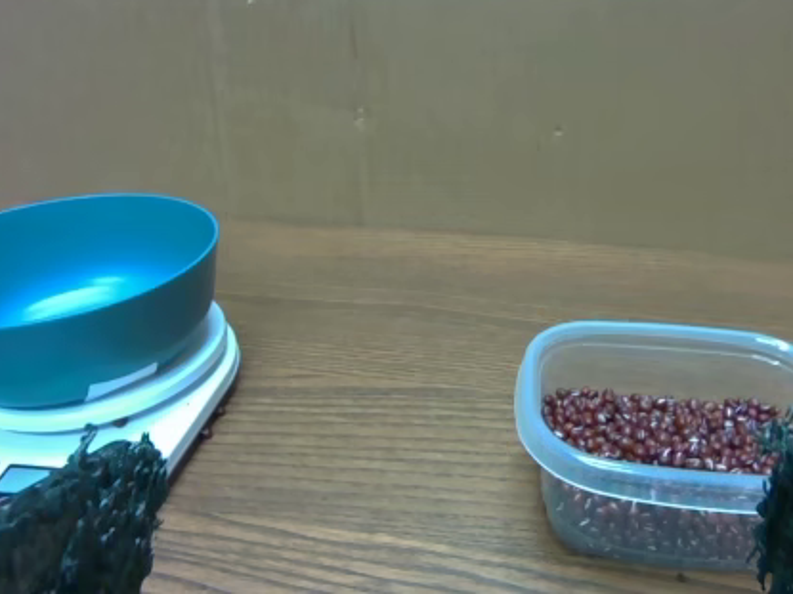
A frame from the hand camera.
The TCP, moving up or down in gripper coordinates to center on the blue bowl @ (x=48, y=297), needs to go 12.5 cm down.
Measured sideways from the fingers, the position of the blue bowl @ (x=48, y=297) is 27.7 cm left.
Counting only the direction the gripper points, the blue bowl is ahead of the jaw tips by 27.8 cm.
